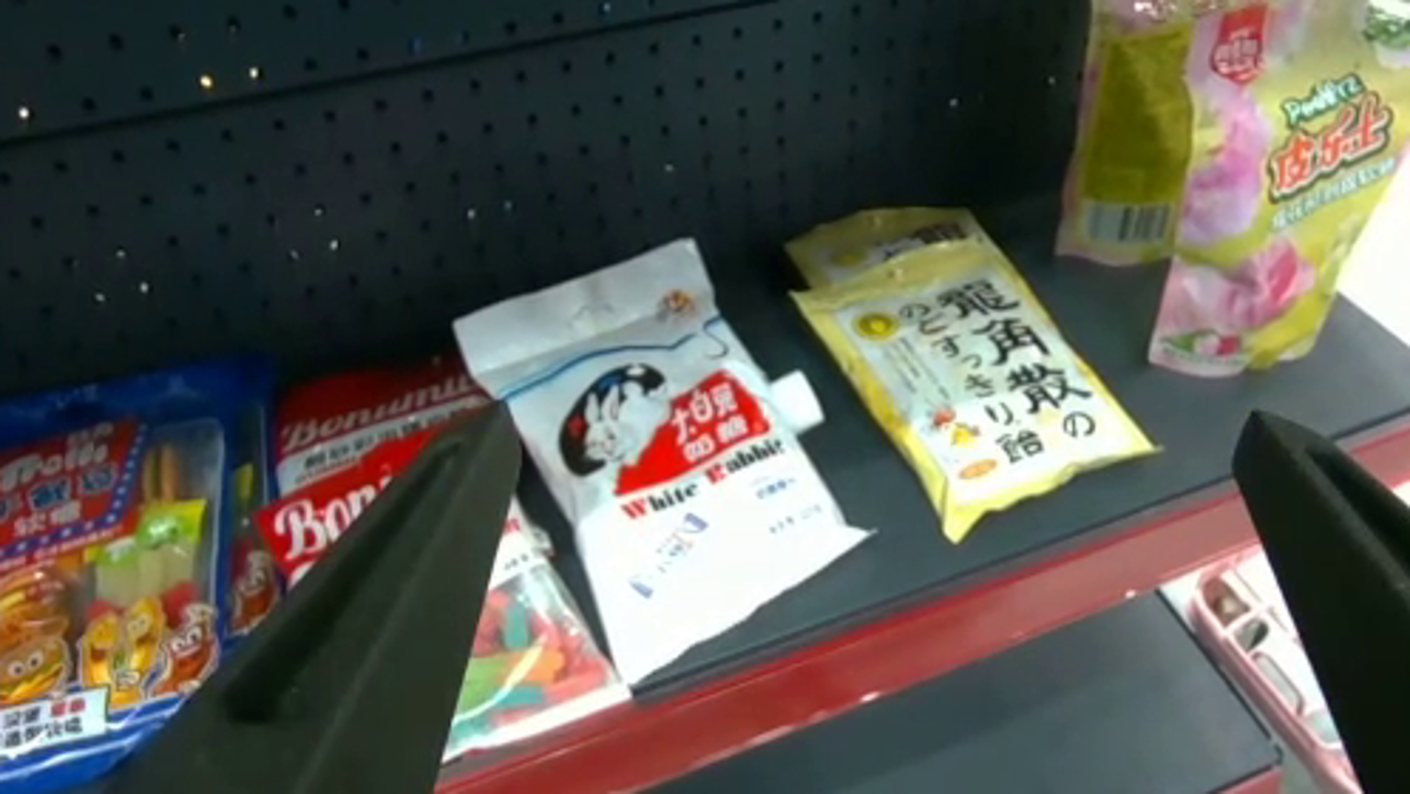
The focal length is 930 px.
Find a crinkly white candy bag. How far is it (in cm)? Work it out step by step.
Pixel: (648, 406)
Edges: (558, 496), (790, 382)
Apparent span = √((790 - 558)² + (496 - 382)²) = 258 px
True span ≈ 13.7 cm
Distance from the camera = focal length · true span / apparent span = 930 · 13.7 / 258 = 49.4 cm
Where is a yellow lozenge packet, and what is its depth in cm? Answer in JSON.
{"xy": [994, 406], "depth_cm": 49.6}
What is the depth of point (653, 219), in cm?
57.3
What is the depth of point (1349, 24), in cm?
46.8
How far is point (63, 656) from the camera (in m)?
0.389
